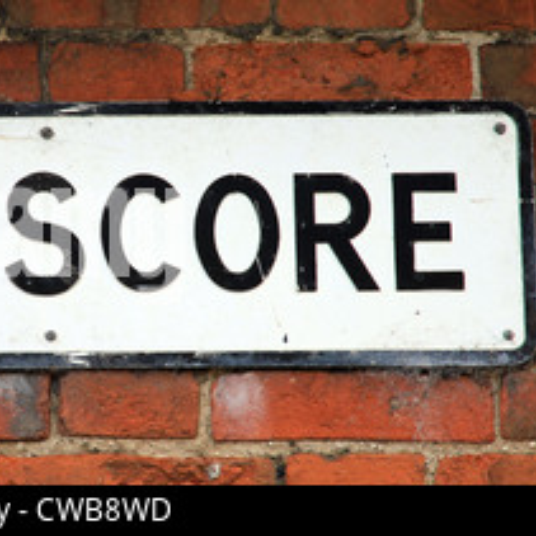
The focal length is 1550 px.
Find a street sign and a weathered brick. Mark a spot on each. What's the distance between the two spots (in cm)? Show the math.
Street sign: pixel (46, 240), depth ≈ 117.6 cm
Weathered brick: pixel (351, 407), depth ≈ 118.4 cm
Difference in the image plane ≈ 26.5 cm
Depth difference = 118.4 - 117.6 = 0.8 cm
Straight-line distance = √(difference in the image plane² + depth difference²) = √(26.5² + 0.8²) = 26.5 cm
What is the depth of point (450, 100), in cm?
119.7
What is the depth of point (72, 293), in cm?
117.3
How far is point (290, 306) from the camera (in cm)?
117.3
